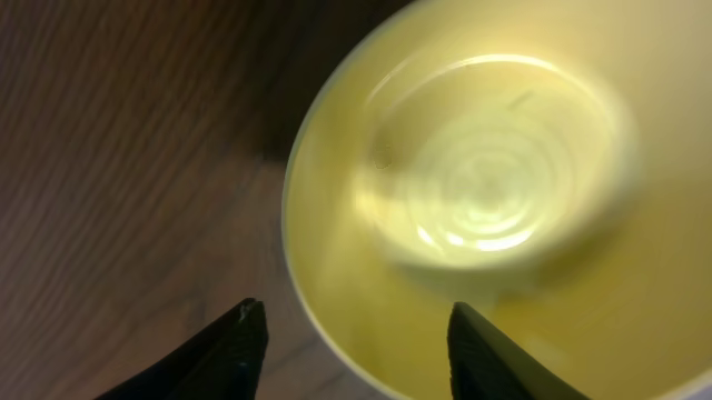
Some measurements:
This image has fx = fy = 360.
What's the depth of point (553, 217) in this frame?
12.5 centimeters.
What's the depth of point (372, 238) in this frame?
12.5 centimeters.
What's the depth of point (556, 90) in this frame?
11.2 centimeters.
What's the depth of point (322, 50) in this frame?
12.0 centimeters.
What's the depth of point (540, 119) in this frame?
11.6 centimeters.
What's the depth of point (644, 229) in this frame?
11.2 centimeters.
